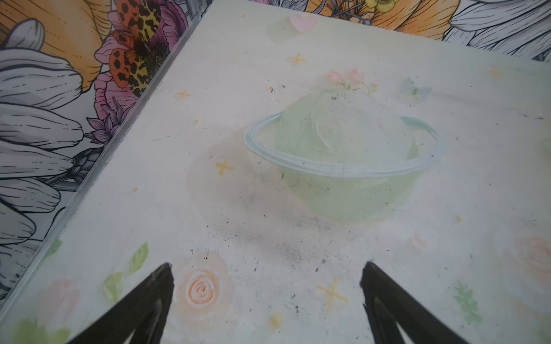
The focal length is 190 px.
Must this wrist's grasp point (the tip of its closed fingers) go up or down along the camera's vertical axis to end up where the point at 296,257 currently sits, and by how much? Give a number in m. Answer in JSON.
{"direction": "down", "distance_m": 0.045}

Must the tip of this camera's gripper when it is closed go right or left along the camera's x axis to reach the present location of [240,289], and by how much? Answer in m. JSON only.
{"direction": "left", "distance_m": 0.030}

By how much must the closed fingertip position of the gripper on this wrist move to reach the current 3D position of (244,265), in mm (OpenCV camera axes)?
(-27, 51, 119)

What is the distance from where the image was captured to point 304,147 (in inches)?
10.57

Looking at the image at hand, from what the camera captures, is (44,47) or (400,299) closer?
(400,299)

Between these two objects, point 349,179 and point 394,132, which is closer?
point 349,179

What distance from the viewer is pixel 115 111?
12.55 inches

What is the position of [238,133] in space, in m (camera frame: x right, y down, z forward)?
(-0.044, -0.044, 0.277)

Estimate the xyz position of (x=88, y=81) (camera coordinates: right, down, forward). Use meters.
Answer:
(-0.250, -0.109, 0.267)

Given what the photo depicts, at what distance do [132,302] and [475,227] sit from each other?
0.334 metres

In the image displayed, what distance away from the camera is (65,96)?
0.809ft

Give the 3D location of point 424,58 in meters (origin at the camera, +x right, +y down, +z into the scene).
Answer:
(0.269, -0.174, 0.333)

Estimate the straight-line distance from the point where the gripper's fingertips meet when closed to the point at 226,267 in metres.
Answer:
0.138

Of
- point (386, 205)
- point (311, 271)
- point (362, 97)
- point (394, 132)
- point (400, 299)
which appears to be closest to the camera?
point (400, 299)

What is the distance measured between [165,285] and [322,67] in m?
0.344

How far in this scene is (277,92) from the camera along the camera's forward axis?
1.001 feet

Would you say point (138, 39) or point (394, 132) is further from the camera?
point (138, 39)

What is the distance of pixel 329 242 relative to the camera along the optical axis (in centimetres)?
22.2

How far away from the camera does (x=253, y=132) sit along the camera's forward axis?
0.911 ft

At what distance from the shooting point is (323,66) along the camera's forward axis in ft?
1.070

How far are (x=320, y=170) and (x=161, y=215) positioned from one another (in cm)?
20.6

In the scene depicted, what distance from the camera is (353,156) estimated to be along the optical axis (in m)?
0.263

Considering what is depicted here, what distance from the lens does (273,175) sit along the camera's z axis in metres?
0.253

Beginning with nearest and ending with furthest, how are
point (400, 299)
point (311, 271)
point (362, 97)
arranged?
point (400, 299) < point (311, 271) < point (362, 97)

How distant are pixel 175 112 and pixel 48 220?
21.9cm

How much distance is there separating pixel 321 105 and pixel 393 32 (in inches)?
8.59

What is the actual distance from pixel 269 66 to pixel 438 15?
1.029 feet
